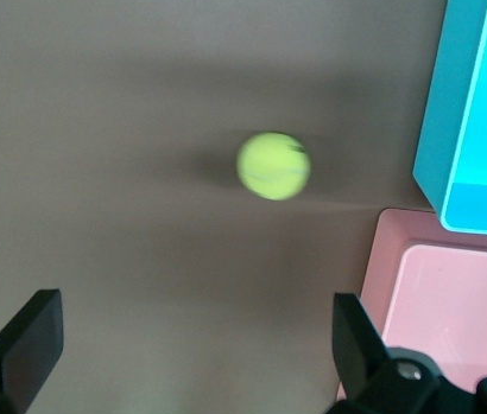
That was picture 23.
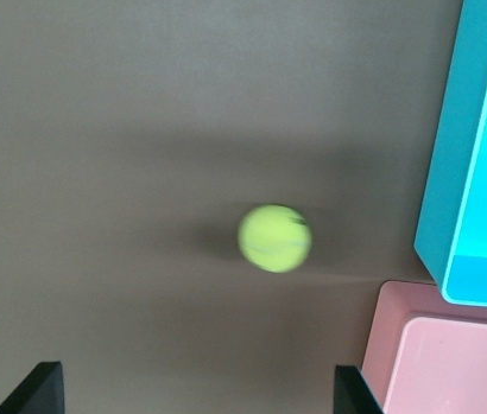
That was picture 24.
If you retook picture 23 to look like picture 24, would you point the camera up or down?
Up
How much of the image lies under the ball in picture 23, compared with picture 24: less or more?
More
